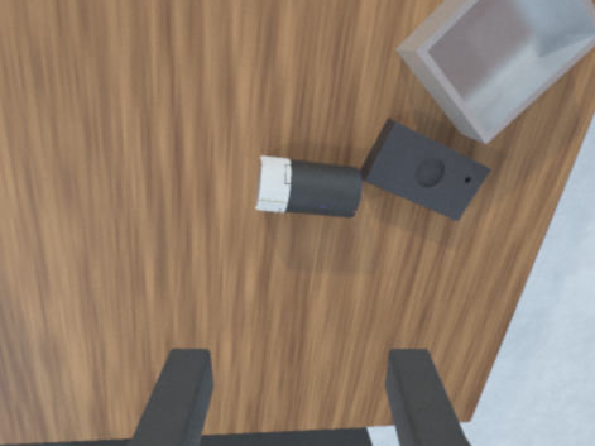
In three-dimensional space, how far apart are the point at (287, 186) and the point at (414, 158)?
0.086 meters.
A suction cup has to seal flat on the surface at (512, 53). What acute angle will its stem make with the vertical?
0°.
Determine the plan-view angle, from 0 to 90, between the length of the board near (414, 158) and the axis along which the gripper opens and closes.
25°.
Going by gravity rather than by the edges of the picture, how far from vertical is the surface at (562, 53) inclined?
0°.
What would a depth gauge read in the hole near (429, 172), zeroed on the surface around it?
0.004 meters.
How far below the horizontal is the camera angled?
64°.
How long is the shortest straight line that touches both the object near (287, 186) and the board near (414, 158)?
0.005 meters.
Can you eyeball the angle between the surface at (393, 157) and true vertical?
90°.
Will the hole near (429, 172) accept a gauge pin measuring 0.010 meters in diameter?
Yes.
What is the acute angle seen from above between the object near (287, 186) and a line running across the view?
9°.
